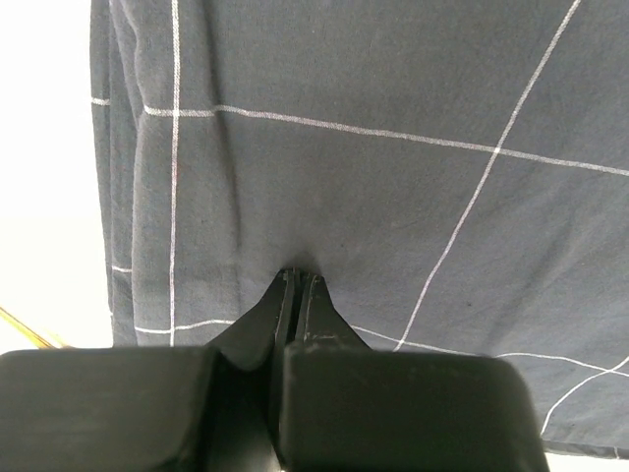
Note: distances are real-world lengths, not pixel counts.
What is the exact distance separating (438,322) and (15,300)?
17.5 cm

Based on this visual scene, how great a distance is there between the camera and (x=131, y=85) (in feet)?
0.322

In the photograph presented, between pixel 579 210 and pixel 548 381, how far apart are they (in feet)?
0.318

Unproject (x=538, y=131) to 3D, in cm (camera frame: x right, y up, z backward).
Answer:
(6.3, 3.1, -10.8)

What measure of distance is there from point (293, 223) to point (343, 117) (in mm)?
39

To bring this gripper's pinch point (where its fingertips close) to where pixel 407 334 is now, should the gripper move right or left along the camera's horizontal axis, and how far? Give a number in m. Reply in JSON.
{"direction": "right", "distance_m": 0.045}

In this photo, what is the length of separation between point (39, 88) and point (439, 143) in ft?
0.366

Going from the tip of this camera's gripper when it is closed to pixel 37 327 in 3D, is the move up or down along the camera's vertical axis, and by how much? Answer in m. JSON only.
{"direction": "down", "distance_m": 0.022}

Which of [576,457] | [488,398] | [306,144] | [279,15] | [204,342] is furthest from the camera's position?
[576,457]

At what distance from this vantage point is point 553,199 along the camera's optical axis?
12.2 centimetres

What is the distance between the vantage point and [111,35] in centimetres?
9.3

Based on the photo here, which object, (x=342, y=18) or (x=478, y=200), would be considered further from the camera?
(x=478, y=200)

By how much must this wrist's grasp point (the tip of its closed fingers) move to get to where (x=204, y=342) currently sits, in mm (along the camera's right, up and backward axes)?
(-39, -26, -9)

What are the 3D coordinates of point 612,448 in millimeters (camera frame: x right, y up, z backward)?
(168, -118, -216)

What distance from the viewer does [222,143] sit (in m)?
0.110

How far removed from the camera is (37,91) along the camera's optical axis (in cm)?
10.4

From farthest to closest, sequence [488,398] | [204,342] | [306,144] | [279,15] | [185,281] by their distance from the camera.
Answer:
[204,342], [185,281], [306,144], [279,15], [488,398]

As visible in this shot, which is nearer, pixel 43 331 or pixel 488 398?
pixel 488 398

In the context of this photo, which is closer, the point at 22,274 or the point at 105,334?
the point at 22,274

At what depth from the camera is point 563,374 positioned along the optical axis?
175 mm

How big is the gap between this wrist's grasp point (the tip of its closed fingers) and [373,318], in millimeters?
35

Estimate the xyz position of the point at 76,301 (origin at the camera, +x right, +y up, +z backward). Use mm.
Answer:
(-98, -25, -157)

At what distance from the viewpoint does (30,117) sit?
10.8cm

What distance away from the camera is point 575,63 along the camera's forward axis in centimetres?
9.7

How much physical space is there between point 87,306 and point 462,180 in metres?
0.153

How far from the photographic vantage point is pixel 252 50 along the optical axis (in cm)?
9.6

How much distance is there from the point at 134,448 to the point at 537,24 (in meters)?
0.114
